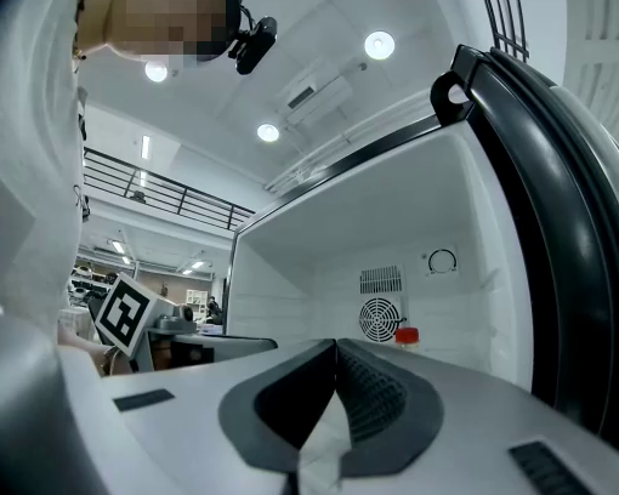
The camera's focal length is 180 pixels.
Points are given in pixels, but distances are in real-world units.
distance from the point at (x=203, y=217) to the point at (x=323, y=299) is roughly 4504 mm
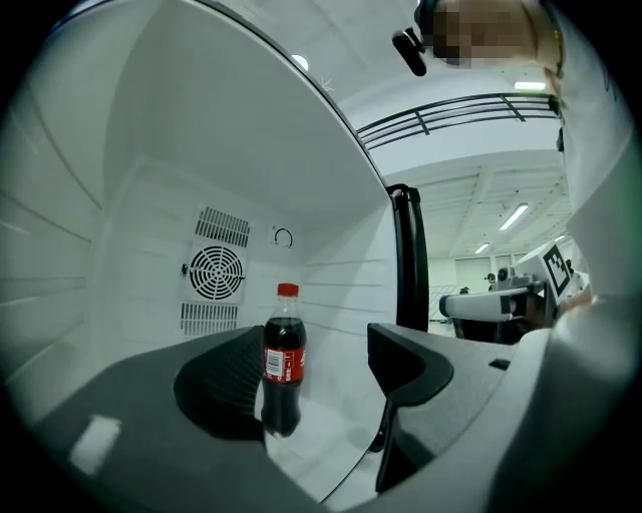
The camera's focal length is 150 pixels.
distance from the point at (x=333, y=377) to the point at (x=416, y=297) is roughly 211 mm
